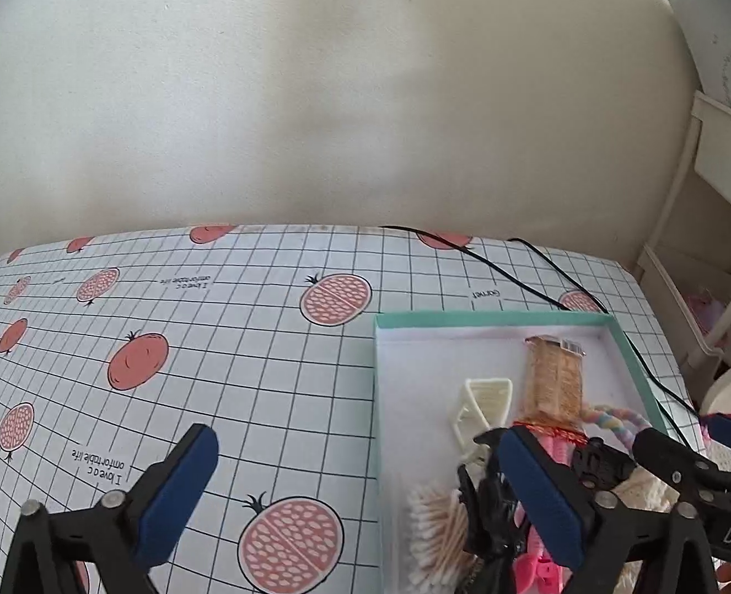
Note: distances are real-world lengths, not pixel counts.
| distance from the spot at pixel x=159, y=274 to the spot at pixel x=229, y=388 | 8.0 inches |
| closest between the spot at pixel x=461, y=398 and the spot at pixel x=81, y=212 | The spot at pixel x=461, y=398 |
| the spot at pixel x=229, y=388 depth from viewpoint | 9.6 inches |
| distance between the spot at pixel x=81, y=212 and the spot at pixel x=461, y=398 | 28.6 inches |
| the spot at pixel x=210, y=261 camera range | 14.3 inches |
